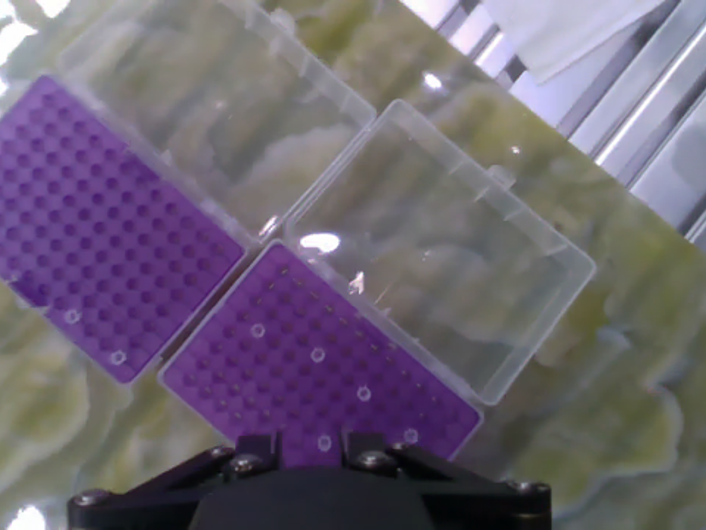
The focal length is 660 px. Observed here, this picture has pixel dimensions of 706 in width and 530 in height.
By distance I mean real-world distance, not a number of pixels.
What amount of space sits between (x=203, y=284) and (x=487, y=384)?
0.148m

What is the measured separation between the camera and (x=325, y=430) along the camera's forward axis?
0.929 feet

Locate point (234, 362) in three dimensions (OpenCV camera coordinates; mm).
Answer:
(-51, 42, 282)

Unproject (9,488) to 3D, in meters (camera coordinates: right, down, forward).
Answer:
(-0.169, 0.110, 0.322)

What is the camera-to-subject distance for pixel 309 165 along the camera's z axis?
0.330 m

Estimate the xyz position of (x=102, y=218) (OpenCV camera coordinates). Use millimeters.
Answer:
(-108, -20, 282)

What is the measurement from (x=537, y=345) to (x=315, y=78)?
0.564ft

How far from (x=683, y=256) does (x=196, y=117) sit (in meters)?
0.252

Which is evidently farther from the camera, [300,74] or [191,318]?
[300,74]

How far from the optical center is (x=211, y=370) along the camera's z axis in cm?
28.2

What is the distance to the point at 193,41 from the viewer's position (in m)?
0.329

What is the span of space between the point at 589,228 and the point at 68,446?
279 mm

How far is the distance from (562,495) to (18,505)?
0.268 m

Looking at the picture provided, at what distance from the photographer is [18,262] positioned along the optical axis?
28.1cm

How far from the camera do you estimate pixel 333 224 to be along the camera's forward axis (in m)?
0.330

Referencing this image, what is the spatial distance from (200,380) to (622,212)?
0.220 metres

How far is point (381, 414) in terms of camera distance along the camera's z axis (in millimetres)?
285

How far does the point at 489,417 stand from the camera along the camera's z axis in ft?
1.092

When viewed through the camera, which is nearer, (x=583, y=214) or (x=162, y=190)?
(x=162, y=190)

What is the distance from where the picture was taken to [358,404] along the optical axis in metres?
0.284

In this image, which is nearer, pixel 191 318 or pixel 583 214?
pixel 191 318
